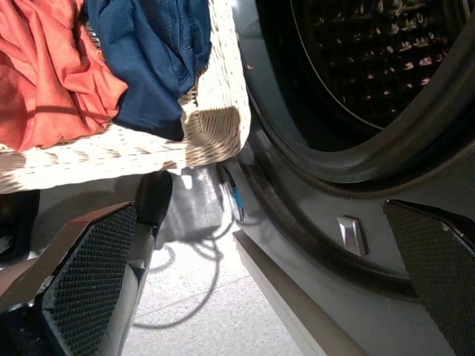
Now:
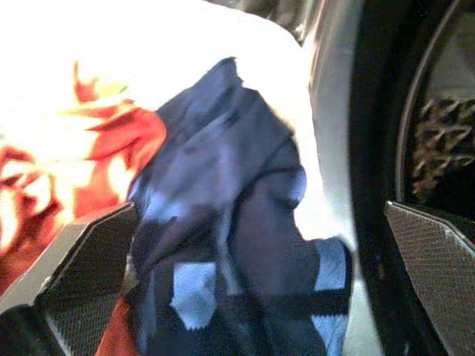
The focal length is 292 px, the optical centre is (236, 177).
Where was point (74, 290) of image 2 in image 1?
on the gripper
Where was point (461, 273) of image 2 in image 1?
on the gripper
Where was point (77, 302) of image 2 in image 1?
on the gripper
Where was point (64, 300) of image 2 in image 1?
on the gripper
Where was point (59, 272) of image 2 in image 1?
on the gripper
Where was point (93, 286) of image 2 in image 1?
on the gripper
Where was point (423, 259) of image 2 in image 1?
on the gripper
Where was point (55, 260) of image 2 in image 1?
on the gripper
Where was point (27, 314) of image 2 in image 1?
on the gripper
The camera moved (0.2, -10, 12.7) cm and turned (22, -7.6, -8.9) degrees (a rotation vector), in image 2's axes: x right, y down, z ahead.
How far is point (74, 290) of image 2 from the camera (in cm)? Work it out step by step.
Match in image 1: it moves with the camera, so can't triangulate
Depth ≈ 6.9 cm
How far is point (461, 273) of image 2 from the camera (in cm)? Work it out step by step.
Match in image 1: it moves with the camera, so can't triangulate
Depth ≈ 7.0 cm
